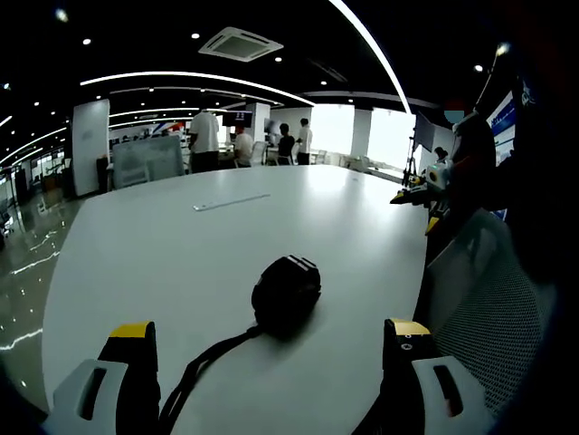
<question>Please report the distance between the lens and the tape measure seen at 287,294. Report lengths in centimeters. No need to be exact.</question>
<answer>~20 cm</answer>
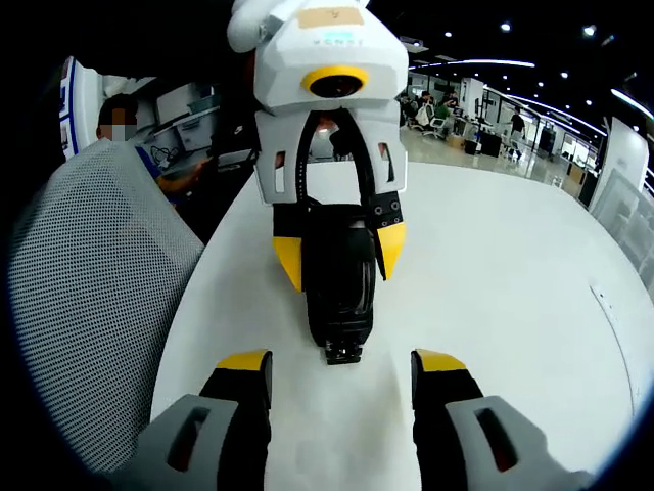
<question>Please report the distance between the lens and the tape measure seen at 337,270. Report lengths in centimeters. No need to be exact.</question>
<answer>~13 cm</answer>
